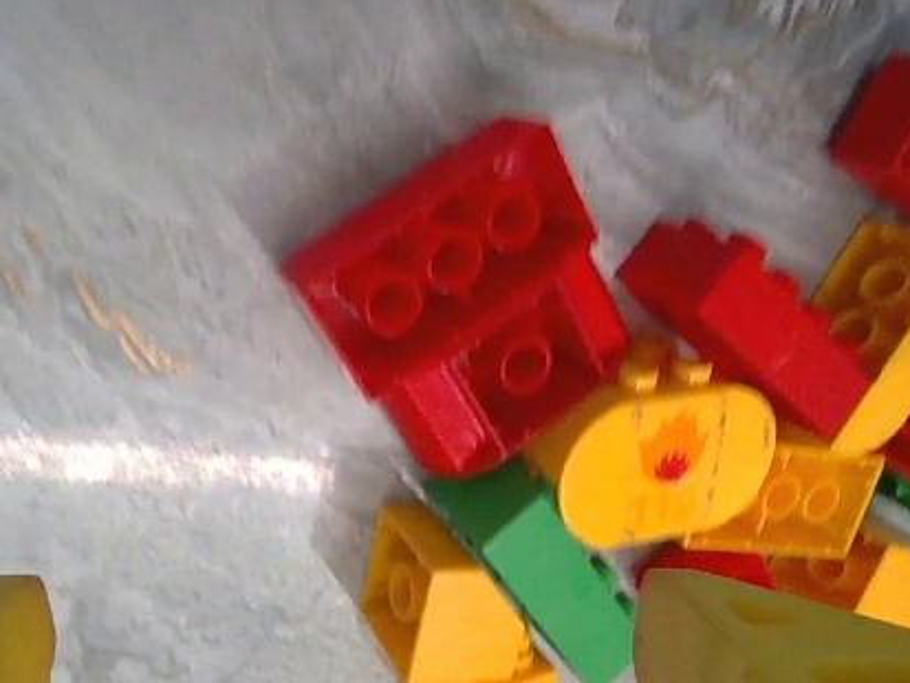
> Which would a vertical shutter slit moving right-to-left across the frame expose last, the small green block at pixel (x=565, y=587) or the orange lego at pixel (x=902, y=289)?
The small green block
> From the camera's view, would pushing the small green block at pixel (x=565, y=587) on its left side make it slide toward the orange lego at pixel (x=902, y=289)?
Yes
